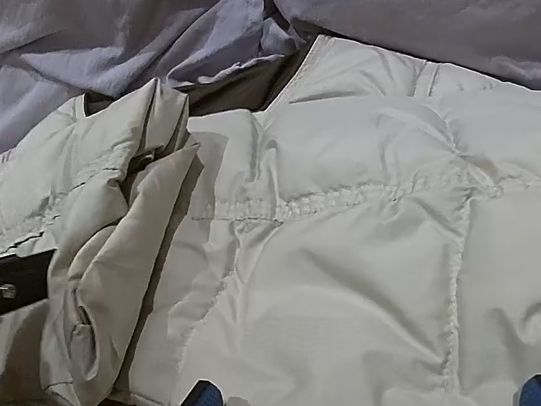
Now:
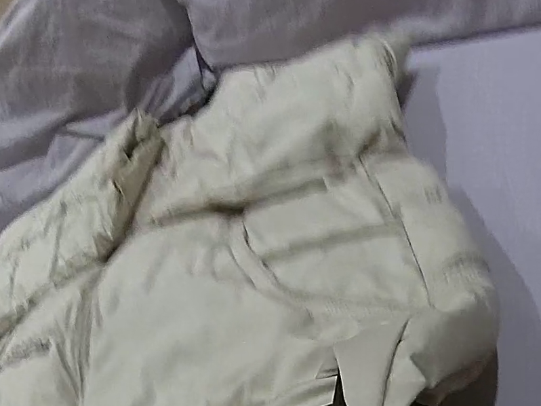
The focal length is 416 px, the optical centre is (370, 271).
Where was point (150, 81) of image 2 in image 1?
[176, 13]
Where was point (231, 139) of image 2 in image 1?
[447, 266]
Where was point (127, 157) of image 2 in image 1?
[132, 196]
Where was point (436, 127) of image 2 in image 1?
out of view
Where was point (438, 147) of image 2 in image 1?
out of view
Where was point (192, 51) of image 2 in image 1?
out of view
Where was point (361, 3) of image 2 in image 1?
out of view
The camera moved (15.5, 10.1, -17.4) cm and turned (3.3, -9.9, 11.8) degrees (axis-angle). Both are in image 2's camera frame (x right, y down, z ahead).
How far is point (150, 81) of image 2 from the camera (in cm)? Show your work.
Same point in image 1: (176, 13)
Lens distortion: too large to triangulate
Estimated depth ~ 46.8 cm
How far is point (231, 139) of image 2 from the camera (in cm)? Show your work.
Same point in image 1: (447, 266)
Lens distortion: too large to triangulate
Estimated depth ~ 30.0 cm
